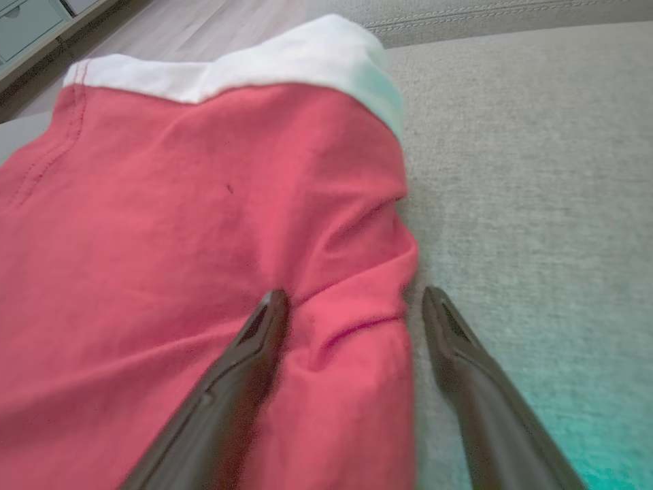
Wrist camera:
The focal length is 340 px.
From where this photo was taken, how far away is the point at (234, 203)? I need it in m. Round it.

0.11 m

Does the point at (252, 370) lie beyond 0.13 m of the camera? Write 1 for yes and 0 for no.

0

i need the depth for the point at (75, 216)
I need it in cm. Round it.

11 cm

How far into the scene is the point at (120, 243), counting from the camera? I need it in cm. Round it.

10 cm

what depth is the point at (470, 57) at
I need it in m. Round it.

0.18 m

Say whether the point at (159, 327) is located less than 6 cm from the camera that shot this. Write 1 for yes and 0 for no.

0

